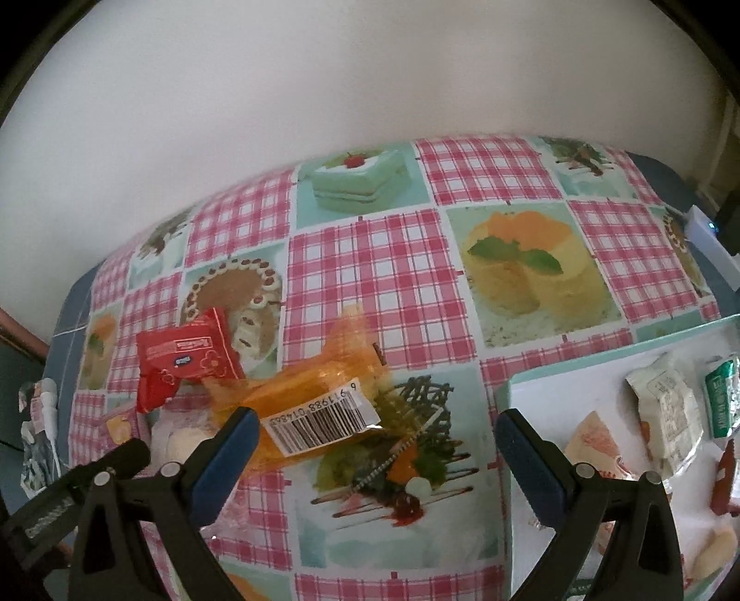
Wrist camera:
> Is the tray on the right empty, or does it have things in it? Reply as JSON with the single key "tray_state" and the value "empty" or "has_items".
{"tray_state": "has_items"}
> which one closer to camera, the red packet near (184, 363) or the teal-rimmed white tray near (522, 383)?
The teal-rimmed white tray
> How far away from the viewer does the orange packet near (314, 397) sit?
About 0.124 m
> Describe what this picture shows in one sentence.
Dark gripper fingers are over a table with a pink checked, dessert-print cloth, where several wrapped packets lie beside a white tray holding more packets.
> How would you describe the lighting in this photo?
Soft and somewhat dim
